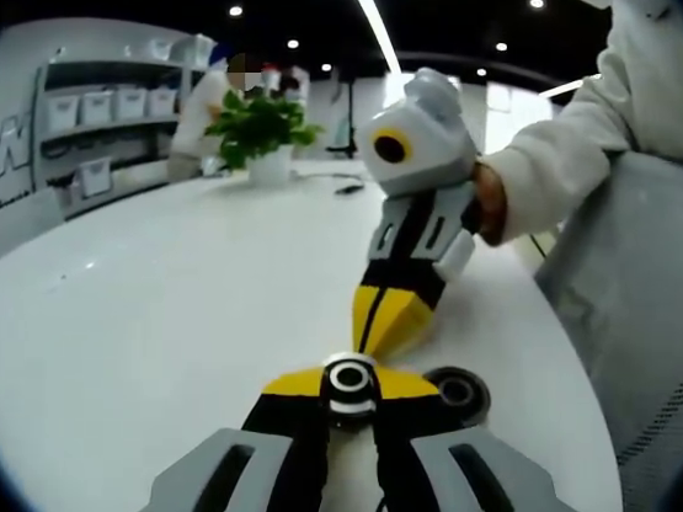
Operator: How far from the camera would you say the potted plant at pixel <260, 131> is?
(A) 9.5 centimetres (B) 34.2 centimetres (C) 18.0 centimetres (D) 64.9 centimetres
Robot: D
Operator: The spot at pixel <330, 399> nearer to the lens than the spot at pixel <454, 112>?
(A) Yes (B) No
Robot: A
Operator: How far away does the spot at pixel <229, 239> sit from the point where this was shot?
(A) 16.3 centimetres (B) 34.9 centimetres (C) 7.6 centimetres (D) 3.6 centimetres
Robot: B
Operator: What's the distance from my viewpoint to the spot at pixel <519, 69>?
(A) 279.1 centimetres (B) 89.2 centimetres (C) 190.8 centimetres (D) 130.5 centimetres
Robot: A
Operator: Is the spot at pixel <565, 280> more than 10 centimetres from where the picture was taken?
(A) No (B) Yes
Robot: B
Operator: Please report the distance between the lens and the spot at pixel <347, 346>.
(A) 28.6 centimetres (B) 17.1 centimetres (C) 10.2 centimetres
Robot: B
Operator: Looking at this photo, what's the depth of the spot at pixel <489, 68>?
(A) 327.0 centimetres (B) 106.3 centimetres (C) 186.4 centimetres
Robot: A
